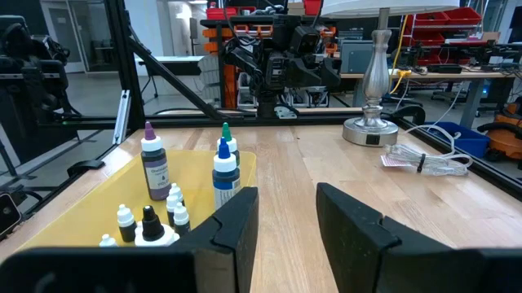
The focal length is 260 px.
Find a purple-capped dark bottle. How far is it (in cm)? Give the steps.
Location: (154, 167)
Opposite edges: (148, 121), (161, 200)
Apparent size = √((161 − 148)² + (200 − 121)²) = 80 px
Physical size ≈ 11.9 cm
Depth = focal length × physical size / apparent size = 260 × 11.9 / 80 = 38.7 cm
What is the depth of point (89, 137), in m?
2.979
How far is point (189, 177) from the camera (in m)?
0.428
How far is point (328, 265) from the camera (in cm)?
28.7
